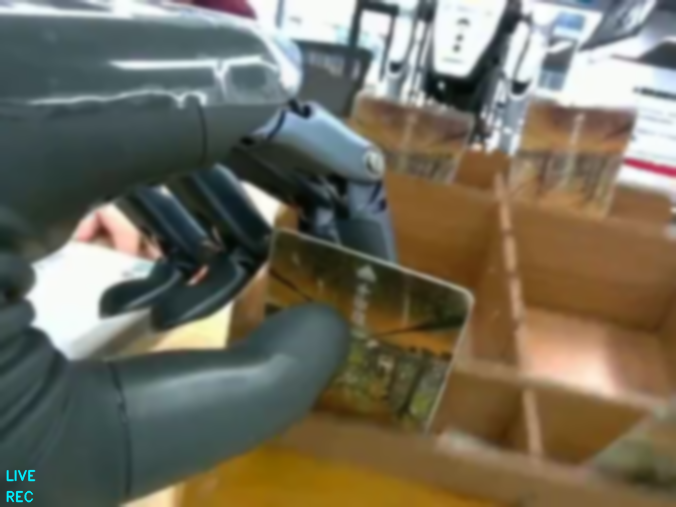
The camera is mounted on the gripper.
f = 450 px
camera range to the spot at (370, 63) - 113.3 centimetres
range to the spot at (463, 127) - 23.3 centimetres
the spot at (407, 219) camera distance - 25.8 centimetres
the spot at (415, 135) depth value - 24.1 centimetres
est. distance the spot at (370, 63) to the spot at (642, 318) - 103.0 centimetres
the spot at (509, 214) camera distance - 23.7 centimetres
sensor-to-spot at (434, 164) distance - 24.4 centimetres
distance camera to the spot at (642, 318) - 24.2 centimetres
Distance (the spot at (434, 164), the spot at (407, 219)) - 3.4 centimetres
